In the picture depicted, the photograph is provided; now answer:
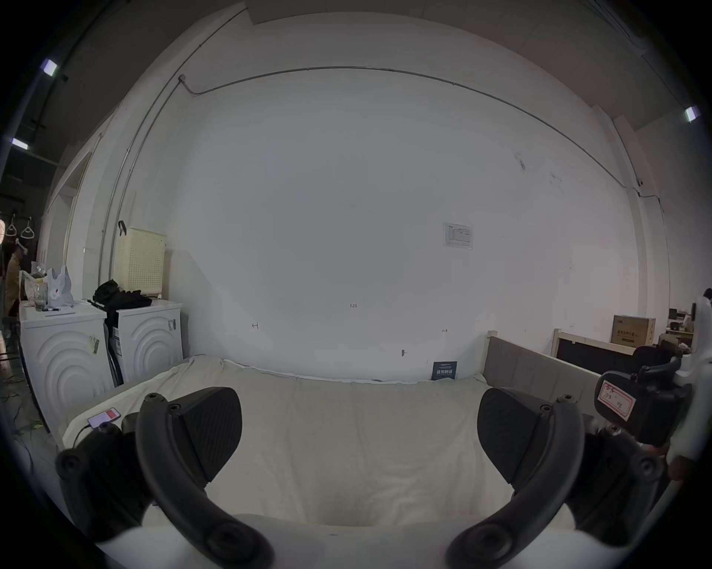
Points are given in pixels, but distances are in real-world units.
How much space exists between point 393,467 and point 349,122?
1.97 meters

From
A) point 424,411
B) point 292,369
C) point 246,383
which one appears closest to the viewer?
point 424,411

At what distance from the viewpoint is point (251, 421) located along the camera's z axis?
0.66m

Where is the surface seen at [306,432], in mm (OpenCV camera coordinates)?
(-187, 556, 660)

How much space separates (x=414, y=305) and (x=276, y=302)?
0.88m

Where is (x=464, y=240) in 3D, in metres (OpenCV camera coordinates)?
(0.735, -0.306, 1.298)

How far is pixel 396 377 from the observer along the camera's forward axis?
128.3 cm

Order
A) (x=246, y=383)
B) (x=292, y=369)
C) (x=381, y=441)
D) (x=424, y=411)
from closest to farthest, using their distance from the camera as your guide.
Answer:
(x=381, y=441) < (x=424, y=411) < (x=246, y=383) < (x=292, y=369)

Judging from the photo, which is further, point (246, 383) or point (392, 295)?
point (392, 295)

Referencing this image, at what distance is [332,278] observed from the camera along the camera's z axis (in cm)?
128.7

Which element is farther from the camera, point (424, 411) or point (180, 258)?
point (180, 258)

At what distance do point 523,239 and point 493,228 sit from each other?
1.068 ft

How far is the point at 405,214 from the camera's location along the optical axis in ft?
4.24

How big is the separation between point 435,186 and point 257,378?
1.65 metres

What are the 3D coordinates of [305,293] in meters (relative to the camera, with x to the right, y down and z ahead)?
(-0.316, 0.049, 1.285)

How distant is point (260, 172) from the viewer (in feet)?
4.21

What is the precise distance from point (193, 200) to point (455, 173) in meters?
2.04

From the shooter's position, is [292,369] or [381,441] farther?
[292,369]

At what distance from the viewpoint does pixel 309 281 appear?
128.5 centimetres

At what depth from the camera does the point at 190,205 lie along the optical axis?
4.216 feet

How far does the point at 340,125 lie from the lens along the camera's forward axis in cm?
128.6

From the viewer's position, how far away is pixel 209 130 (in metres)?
1.28

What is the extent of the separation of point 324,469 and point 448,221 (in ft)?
4.83
